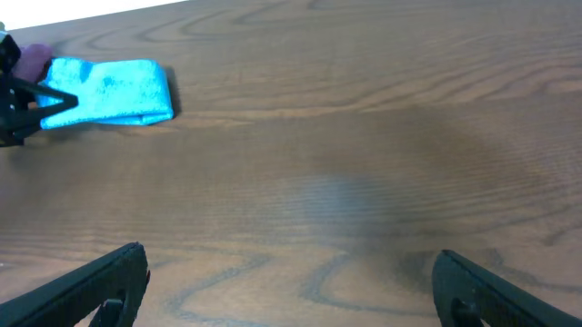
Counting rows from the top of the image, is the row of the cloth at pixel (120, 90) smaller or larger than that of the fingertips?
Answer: smaller
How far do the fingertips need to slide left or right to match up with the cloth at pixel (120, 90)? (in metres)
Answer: left 0.233 metres
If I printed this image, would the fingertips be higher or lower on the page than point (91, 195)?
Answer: lower
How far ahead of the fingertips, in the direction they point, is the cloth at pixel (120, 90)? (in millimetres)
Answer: 335 millimetres
